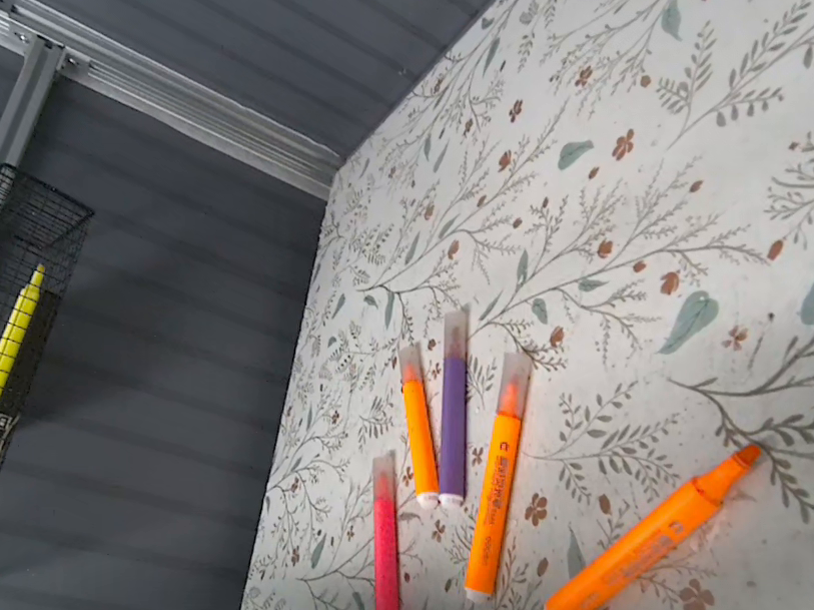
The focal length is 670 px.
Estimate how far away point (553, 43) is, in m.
0.495
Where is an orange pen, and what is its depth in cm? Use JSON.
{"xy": [692, 505], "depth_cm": 26.7}
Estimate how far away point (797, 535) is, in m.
0.240
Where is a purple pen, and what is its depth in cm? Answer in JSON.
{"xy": [452, 468], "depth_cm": 43.5}
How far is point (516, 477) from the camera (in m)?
0.387
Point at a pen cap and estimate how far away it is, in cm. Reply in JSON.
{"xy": [519, 368], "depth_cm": 40.3}
